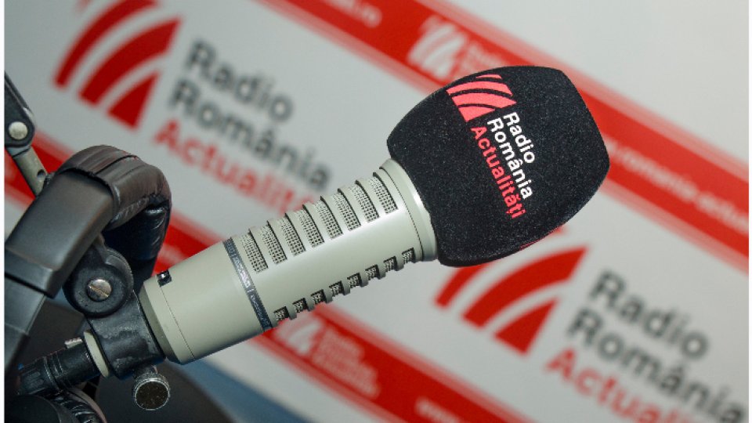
Edge to edge, the black foam windscreen near (500, 159) spans 9.8 cm.
Edge to edge, the grey microphone shaft near (289, 265) spans 5.2 cm.
The camera is separated from the black foam windscreen near (500, 159) by 55.5 cm.
